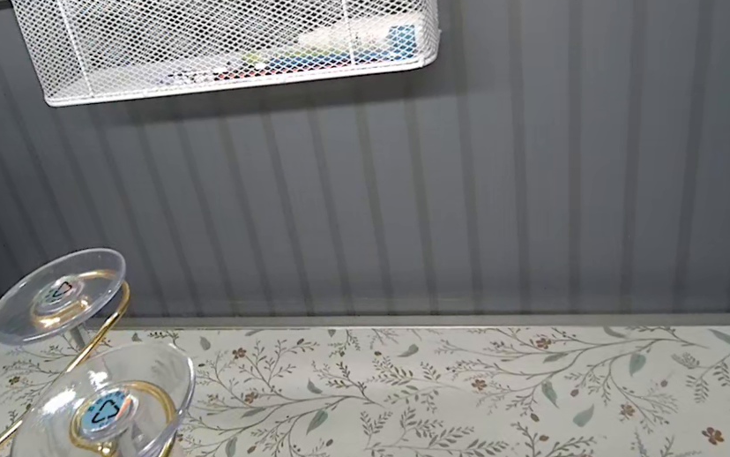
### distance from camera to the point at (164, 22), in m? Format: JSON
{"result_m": 0.530}

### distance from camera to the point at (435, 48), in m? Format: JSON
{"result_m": 0.507}

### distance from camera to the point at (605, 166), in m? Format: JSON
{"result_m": 0.656}

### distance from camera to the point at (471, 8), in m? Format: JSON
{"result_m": 0.583}

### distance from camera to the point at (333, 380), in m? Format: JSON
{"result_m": 0.710}

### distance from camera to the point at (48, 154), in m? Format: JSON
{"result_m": 0.761}

